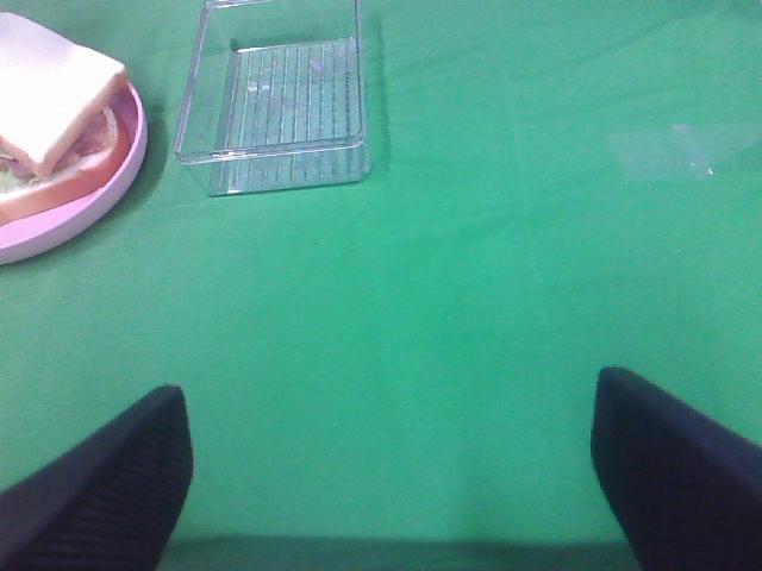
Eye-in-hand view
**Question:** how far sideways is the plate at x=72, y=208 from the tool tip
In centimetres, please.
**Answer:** About 22.3 centimetres left.

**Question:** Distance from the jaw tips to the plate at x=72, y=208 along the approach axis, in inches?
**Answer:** The plate at x=72, y=208: 13.2 inches.

